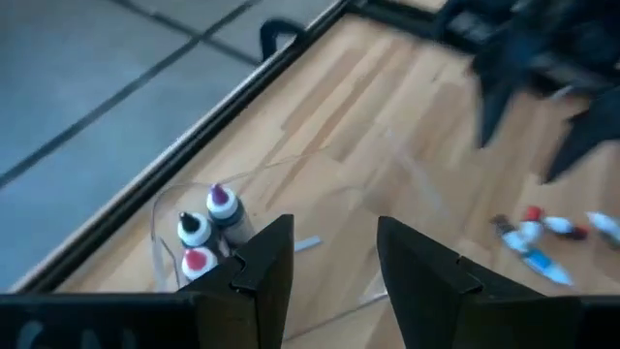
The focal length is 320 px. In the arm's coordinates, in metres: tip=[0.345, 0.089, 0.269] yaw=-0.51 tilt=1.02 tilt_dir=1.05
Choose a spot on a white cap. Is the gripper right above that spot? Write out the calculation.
White cap: pixel (199, 262)
Going straight down, the gripper lands: below the picture
Gap right in the picture ≈ -0.104 m
Gap up in the picture ≈ 0.055 m
Picture right, in the arm's axes = (cos(yaw), sin(yaw)) = (cos(-0.51), sin(-0.51)) = (0.873, -0.488)
Picture up, in the arm's axes = (-sin(yaw), cos(yaw)) = (0.488, 0.873)
Move = gap right × picture right + gap up × picture up = -0.104 × (0.873, -0.488) + 0.055 × (0.488, 0.873) = (-0.064, 0.099) m
Target = tip + move = (0.345, 0.089) + (-0.064, 0.099) = (0.281, 0.188) m
Distance to move = √((-0.064)² + 0.099²) = 0.118 m
Lined up (within 0.02 m)? 0.118 ≥ 0.02, so no
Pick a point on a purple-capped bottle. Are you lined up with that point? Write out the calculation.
Purple-capped bottle: pixel (225, 205)
Going straight down, the gripper lands: below the picture
Gap right in the picture ≈ -0.092 m
Gap up in the picture ≈ 0.113 m
Picture right, in the arm's axes = (cos(yaw), sin(yaw)) = (cos(-0.51), sin(-0.51)) = (0.873, -0.488)
Picture up, in the arm's axes = (-sin(yaw), cos(yaw)) = (0.488, 0.873)
Move = gap right × picture right + gap up × picture up = -0.092 × (0.873, -0.488) + 0.113 × (0.488, 0.873) = (-0.025, 0.144) m
Target = tip + move = (0.345, 0.089) + (-0.025, 0.144) = (0.320, 0.233) m
Distance to move = √((-0.025)² + 0.144²) = 0.146 m
Lined up (within 0.02 m)? 0.146 ≥ 0.02, so no
